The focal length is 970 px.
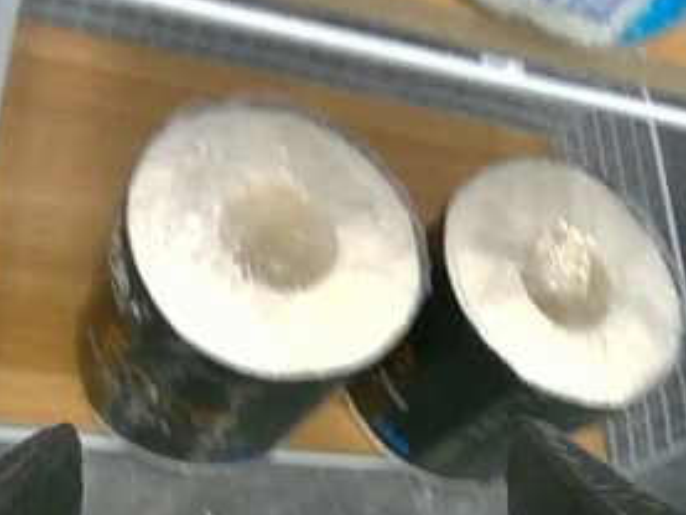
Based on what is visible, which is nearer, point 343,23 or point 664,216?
point 343,23

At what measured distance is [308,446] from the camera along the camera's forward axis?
0.40 m

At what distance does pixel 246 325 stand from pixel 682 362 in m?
0.32

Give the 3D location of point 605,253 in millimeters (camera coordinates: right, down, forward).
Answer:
(97, -1, 366)

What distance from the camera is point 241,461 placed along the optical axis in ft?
1.26

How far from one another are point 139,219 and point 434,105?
275 mm

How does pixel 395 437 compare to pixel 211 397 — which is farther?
pixel 395 437

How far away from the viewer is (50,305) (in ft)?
1.26

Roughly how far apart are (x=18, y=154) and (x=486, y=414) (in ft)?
0.74

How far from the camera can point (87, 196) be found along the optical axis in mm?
419

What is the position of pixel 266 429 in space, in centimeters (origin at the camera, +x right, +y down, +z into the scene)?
(-2.7, 6.0, 33.2)

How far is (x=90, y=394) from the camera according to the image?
1.206ft

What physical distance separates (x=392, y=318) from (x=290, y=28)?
0.14 metres

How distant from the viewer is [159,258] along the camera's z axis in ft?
0.95

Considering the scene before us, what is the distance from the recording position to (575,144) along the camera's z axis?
0.57 metres

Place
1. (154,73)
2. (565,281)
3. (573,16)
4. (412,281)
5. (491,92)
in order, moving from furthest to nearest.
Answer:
(491,92) > (154,73) > (565,281) > (412,281) > (573,16)

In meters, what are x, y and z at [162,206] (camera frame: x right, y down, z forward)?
(-0.056, -0.015, 0.298)

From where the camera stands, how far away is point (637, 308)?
35.8 cm

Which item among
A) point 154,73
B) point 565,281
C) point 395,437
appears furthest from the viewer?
point 154,73

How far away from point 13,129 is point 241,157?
0.15 meters

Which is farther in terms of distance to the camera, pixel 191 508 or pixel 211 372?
pixel 191 508

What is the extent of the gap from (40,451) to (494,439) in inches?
10.21

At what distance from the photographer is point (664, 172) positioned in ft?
1.93
